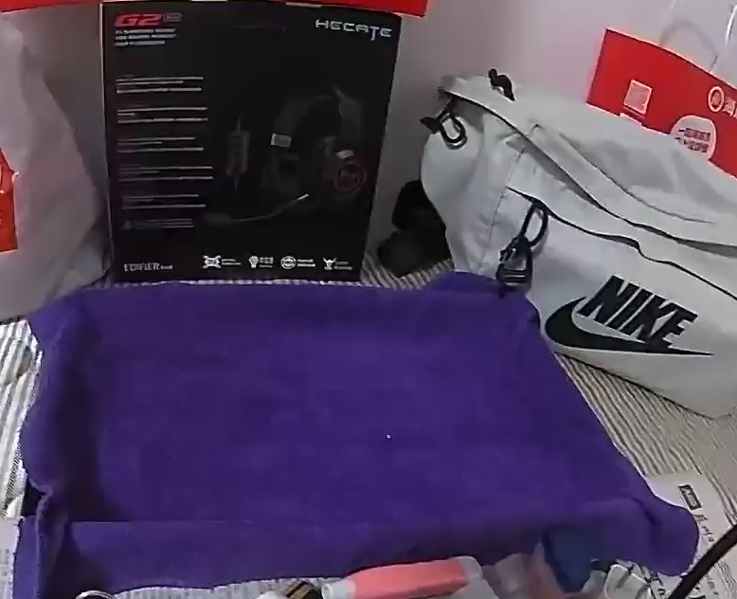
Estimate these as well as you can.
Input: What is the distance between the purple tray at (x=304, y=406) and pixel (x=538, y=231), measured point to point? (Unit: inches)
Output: 8.6 inches
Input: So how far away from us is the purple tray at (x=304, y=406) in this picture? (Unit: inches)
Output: 13.8 inches
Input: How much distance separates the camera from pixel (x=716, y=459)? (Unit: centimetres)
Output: 40.6 centimetres
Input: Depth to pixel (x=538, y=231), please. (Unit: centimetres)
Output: 42.6 centimetres
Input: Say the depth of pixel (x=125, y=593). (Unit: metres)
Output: 0.222 metres
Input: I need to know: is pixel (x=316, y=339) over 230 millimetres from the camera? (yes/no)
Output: yes
